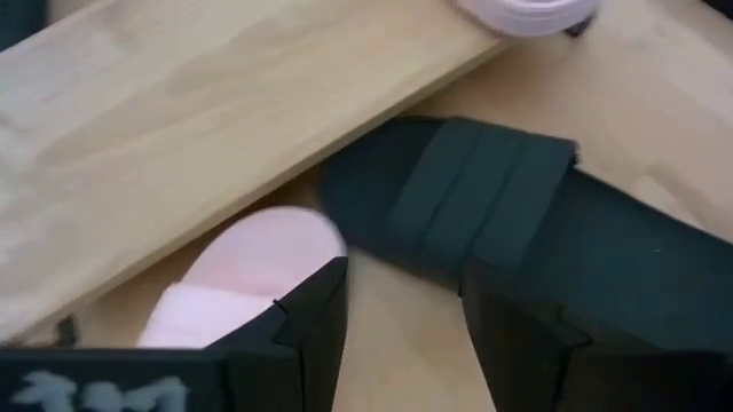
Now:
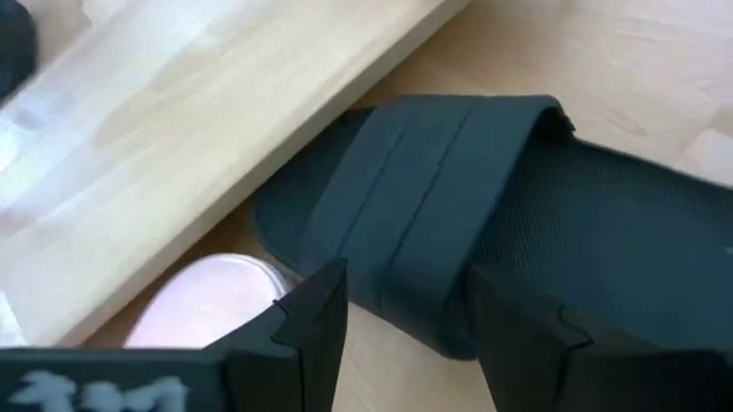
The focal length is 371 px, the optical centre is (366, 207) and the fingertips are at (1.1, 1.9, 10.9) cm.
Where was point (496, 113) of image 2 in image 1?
[540, 149]
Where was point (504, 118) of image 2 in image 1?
[546, 155]
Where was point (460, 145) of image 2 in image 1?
[517, 173]
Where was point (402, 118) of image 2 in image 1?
[470, 139]
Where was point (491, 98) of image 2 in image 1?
[534, 136]
